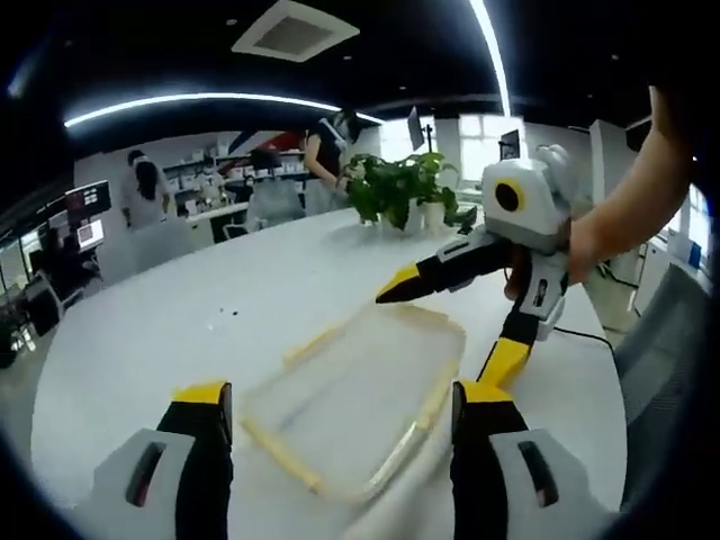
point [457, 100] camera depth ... 355.7cm.
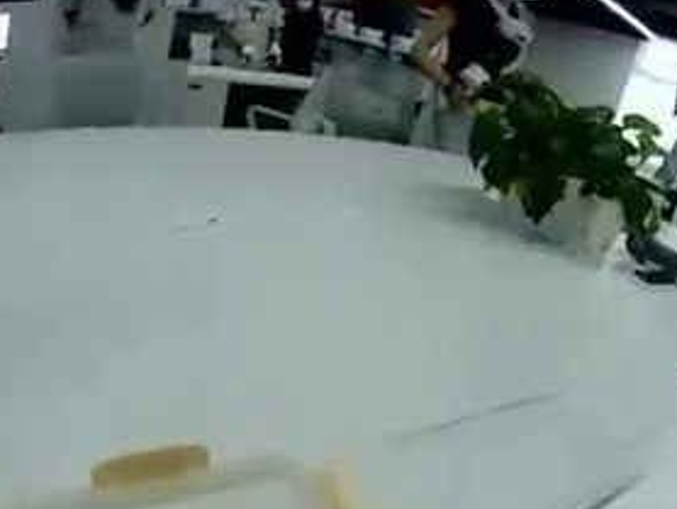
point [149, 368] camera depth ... 32.8cm.
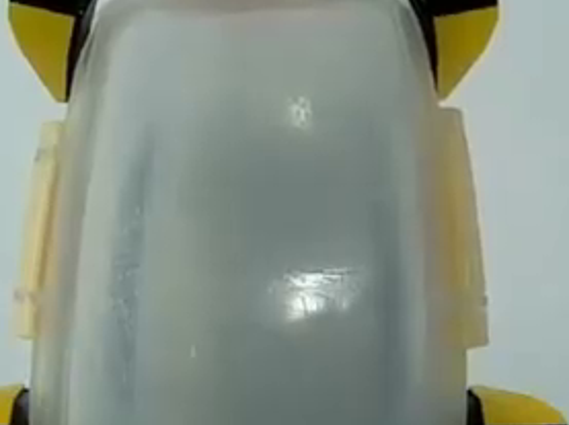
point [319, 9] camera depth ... 14.9cm.
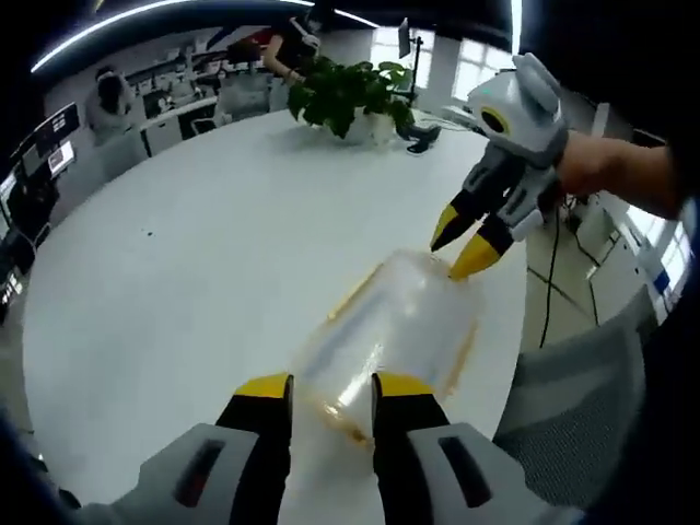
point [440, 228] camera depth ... 22.0cm.
